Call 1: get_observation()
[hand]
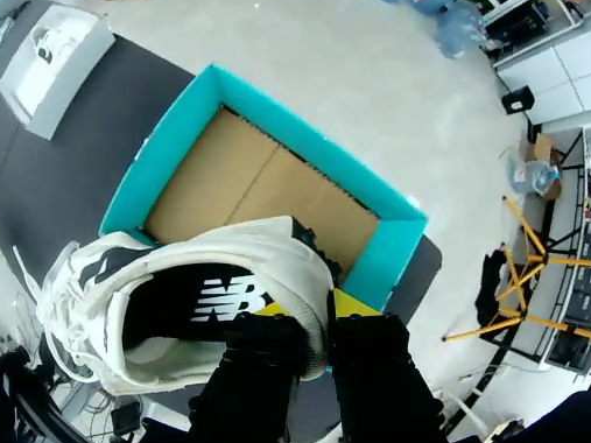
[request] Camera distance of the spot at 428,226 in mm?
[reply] 1438
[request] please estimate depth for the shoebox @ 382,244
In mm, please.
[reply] 434
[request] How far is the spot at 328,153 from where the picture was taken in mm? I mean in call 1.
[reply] 348
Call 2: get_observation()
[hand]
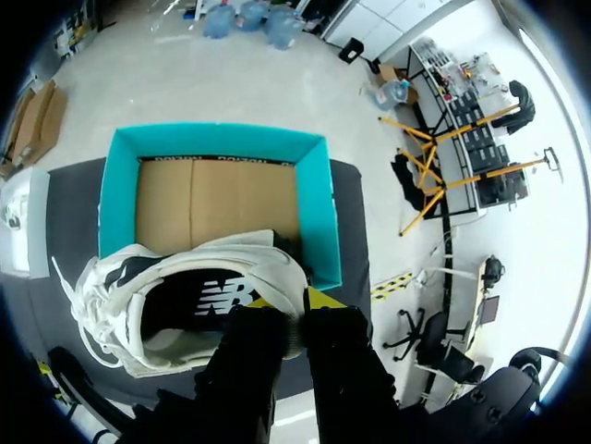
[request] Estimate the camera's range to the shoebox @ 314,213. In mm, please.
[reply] 408
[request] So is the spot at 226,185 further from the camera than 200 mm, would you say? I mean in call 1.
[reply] Yes
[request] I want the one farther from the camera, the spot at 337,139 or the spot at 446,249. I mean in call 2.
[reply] spot at 446,249
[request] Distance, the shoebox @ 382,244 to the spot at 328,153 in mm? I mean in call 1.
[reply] 200
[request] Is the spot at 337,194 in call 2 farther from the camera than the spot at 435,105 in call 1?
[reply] No
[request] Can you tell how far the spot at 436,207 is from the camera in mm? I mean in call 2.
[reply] 2093
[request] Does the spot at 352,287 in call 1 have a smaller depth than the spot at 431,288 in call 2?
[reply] Yes
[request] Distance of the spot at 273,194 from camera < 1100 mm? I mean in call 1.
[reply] Yes
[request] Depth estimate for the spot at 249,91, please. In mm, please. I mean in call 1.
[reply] 303
